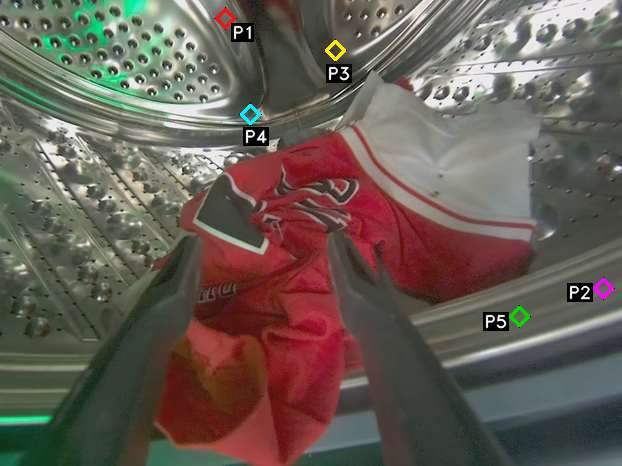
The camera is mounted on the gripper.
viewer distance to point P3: 33.2 cm
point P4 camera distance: 35.3 cm
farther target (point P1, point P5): Point P1
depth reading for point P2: 12.2 cm
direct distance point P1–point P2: 33.2 cm
